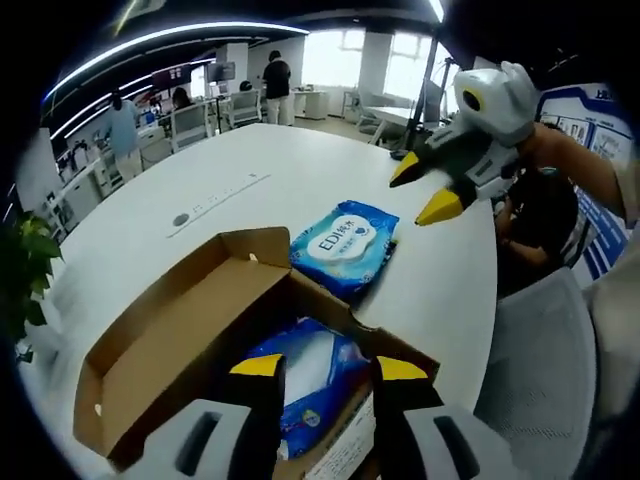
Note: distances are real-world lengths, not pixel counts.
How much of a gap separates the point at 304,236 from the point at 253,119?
124.49 inches

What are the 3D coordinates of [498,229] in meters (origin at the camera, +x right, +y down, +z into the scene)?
(0.857, -0.159, 0.811)

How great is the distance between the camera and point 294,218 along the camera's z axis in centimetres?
37.6

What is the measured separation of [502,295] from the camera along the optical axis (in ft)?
2.452

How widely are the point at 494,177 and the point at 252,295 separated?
0.778 feet

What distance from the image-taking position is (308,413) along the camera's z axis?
0.134 metres

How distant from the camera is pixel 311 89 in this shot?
3.287 meters

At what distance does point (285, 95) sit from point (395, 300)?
3483mm

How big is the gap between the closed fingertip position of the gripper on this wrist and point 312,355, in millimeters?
51

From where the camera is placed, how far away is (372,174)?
0.531 metres

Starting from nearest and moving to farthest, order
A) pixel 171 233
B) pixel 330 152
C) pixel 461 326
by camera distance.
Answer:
pixel 461 326 → pixel 171 233 → pixel 330 152

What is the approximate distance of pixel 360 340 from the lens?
17.5 cm

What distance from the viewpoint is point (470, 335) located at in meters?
0.242

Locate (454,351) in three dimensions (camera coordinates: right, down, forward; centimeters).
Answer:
(16.7, 12.1, 22.7)

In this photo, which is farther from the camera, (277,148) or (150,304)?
(277,148)

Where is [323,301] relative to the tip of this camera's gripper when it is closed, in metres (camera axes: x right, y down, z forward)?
(-0.003, -0.016, 0.053)

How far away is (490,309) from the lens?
0.272 m

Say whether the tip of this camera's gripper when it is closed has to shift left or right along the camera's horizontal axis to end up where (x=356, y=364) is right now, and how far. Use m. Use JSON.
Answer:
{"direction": "right", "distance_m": 0.026}

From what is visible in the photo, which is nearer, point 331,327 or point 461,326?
point 331,327

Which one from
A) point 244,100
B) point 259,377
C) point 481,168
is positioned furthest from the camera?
point 244,100

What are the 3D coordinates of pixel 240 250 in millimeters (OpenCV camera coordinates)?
(-114, -13, 252)

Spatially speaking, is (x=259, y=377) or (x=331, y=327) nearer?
(x=259, y=377)

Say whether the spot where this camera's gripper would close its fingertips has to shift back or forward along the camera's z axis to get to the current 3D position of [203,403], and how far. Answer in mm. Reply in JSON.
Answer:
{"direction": "back", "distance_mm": 73}

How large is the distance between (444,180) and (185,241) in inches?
28.81

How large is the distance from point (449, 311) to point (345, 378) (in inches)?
7.80

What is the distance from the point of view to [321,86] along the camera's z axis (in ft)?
11.275

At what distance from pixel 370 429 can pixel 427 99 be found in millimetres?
1090
